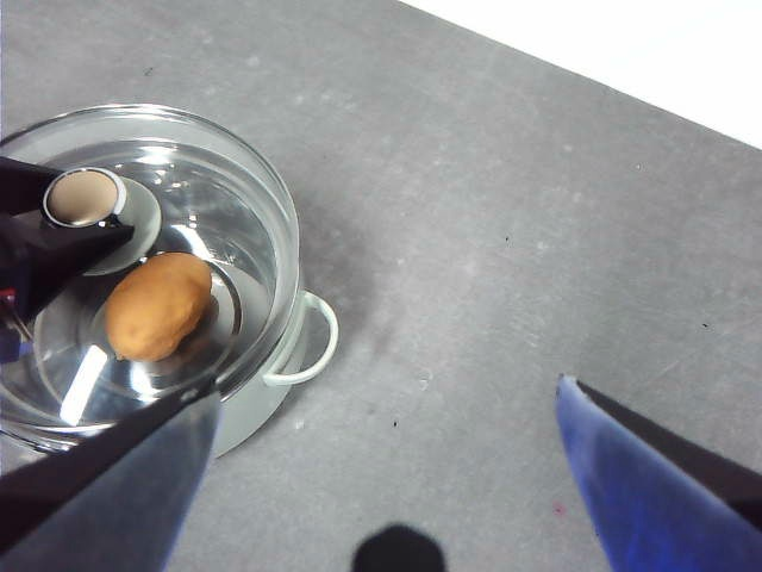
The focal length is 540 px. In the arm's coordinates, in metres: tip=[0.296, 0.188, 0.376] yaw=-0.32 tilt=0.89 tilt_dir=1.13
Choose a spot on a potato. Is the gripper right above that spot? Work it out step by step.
Potato: pixel (158, 306)
Going straight down, the gripper lands at: (322, 528)
Offset right in the picture ≈ -0.135 m
Offset up in the picture ≈ 0.138 m
Picture right, in the arm's axes = (cos(yaw), sin(yaw)) = (cos(-0.32), sin(-0.32)) = (0.949, -0.315)
Picture up, in the arm's axes = (-sin(yaw), cos(yaw)) = (0.315, 0.949)
Move = offset right × picture right + offset up × picture up = -0.135 × (0.949, -0.315) + 0.138 × (0.315, 0.949) = (-0.085, 0.173) m
Target = tip + move = (0.296, 0.188) + (-0.085, 0.173) = (0.211, 0.361) m
Distance to move = √((-0.085)² + 0.173²) = 0.193 m
Lined up (within 0.02 m)? 0.193 ≥ 0.02, so no
